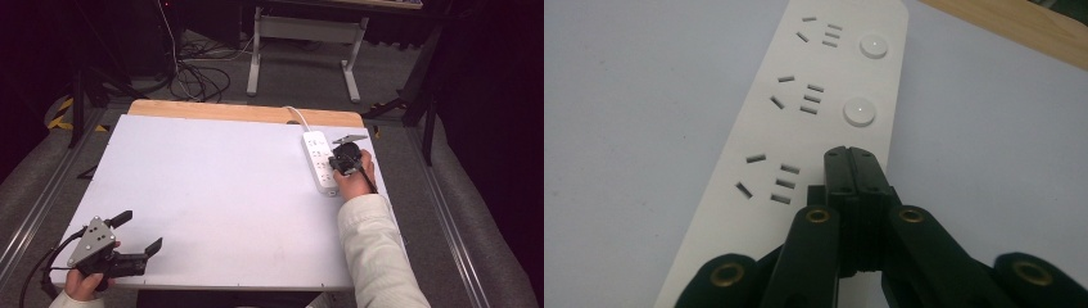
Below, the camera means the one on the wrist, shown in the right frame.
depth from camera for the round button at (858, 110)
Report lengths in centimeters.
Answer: 12.6cm.
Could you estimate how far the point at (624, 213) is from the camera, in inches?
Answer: 4.9in.
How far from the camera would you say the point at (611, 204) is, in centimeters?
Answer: 12.5cm.
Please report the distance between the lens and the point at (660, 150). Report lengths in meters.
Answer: 0.138m.
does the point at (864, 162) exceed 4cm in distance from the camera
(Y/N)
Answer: Y.
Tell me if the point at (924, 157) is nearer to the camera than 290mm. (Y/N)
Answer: Y.
